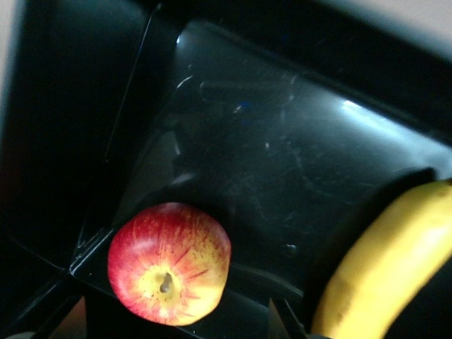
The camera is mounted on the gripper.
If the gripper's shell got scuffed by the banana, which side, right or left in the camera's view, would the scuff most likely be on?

right

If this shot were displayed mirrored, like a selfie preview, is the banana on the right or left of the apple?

left

